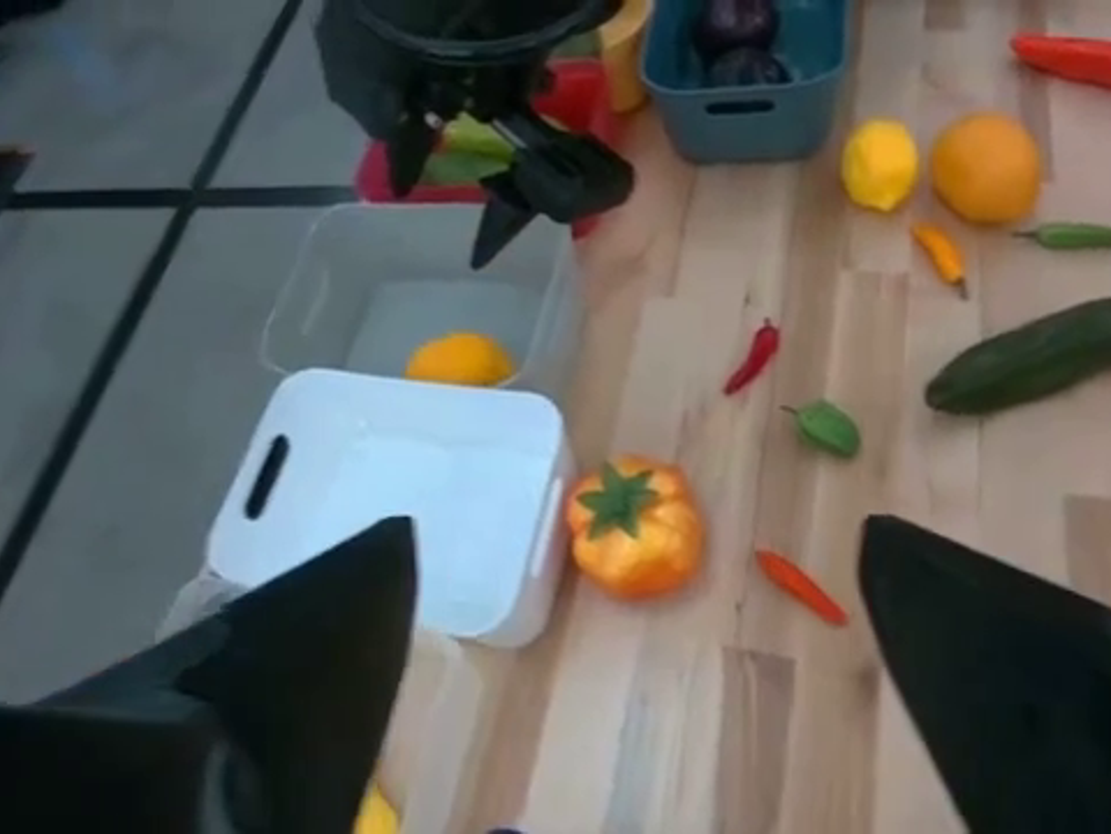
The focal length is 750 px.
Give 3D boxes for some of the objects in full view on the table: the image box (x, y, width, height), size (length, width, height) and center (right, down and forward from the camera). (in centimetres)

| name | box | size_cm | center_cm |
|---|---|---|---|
| orange pumpkin | [567, 454, 137, 146] | [7.1, 6.9, 6.4] | [4.8, 6.8, 42.6] |
| small green pepper | [782, 401, 79, 58] | [4.3, 2.4, 2.2] | [16.1, 0.9, 44.7] |
| orange fruit | [928, 111, 114, 114] | [6.4, 5.4, 5.2] | [27.6, -15.1, 47.8] |

